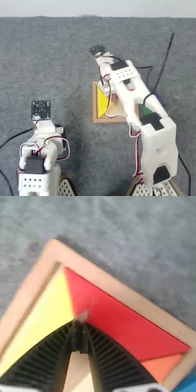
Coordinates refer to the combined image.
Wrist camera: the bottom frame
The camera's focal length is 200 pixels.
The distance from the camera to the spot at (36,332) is 12.6 cm.
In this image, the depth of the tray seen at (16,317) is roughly 12.3 cm.
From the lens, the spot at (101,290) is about 11.9 cm away.
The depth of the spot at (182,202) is 11.5 cm.
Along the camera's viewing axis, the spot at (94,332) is 11.3 cm out.
